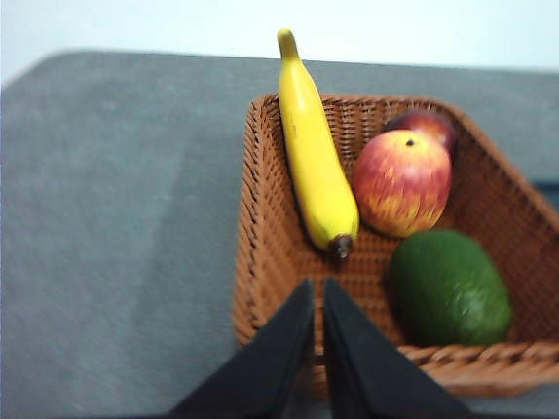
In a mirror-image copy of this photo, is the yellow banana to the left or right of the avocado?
Right.

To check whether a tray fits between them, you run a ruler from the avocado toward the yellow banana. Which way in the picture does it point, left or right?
Left.

